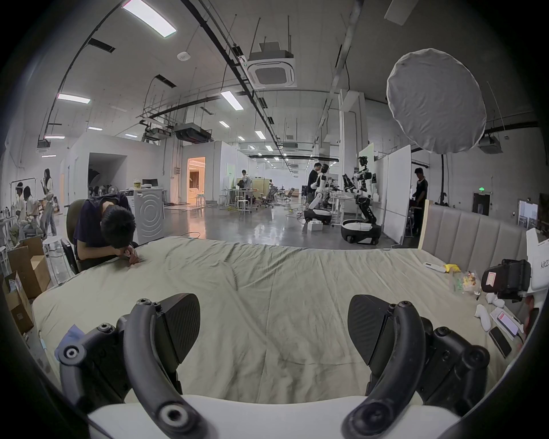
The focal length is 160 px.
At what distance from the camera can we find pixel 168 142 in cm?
592.2

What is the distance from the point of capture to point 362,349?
6.9 cm

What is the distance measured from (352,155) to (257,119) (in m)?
4.33

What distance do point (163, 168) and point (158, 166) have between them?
0.33 metres

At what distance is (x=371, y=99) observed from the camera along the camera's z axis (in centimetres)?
479.3

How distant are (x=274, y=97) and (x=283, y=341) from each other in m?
7.59

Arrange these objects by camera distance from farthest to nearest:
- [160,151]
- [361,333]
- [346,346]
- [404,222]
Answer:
[160,151] → [404,222] → [346,346] → [361,333]

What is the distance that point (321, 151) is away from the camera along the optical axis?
22.556 feet

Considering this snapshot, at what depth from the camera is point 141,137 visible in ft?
16.39

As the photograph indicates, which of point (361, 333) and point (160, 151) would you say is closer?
point (361, 333)

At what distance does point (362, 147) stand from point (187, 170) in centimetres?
756.9

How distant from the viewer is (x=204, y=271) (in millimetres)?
647

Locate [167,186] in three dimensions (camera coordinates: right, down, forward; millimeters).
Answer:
(-4780, -1496, 6194)

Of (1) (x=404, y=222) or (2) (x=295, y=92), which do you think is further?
(2) (x=295, y=92)

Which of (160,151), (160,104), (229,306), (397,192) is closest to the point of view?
(229,306)

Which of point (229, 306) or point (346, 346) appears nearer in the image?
point (346, 346)

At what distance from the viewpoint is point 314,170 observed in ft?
13.85

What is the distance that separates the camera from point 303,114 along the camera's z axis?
6.24 meters

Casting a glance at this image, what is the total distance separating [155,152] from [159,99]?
2446 millimetres

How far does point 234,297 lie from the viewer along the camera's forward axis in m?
0.50

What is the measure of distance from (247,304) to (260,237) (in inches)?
103.54

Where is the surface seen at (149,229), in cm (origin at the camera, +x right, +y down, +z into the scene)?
(-192.4, 13.7, 202.1)

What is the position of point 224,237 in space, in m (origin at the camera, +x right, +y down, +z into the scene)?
(-0.947, 0.331, 2.968)
